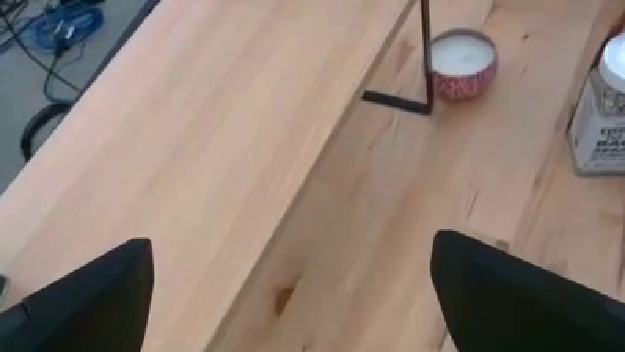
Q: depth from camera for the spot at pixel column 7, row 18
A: Approx. 207.4 centimetres.
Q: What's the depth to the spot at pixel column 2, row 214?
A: Approx. 31.6 centimetres.
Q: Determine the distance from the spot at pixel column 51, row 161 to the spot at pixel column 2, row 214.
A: Approx. 4.8 centimetres.
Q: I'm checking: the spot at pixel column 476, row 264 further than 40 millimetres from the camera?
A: Yep.
